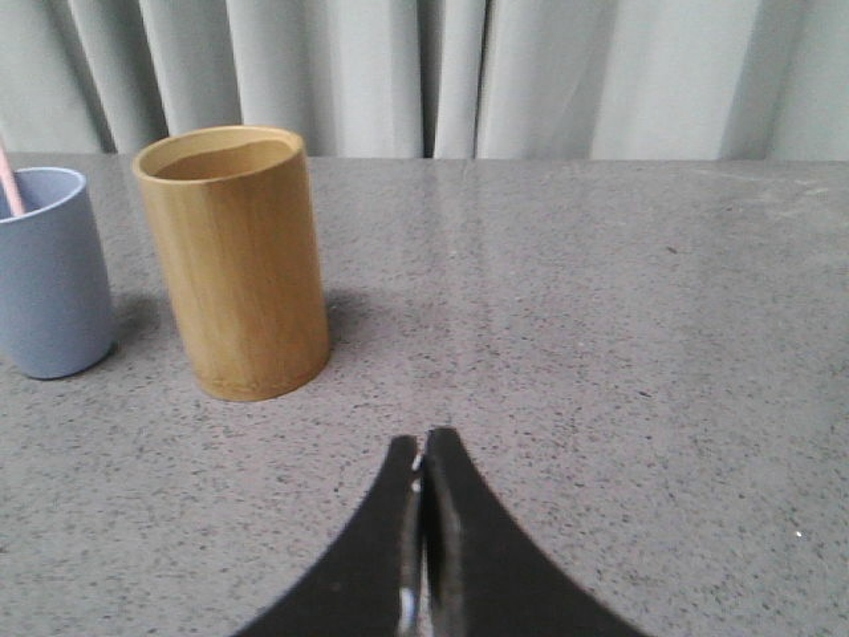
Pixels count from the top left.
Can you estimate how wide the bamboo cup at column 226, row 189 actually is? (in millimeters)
My estimate is 75 millimeters.

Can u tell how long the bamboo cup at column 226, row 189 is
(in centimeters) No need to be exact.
Maybe 15 centimeters.

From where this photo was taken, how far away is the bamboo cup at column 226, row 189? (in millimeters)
291 millimeters.

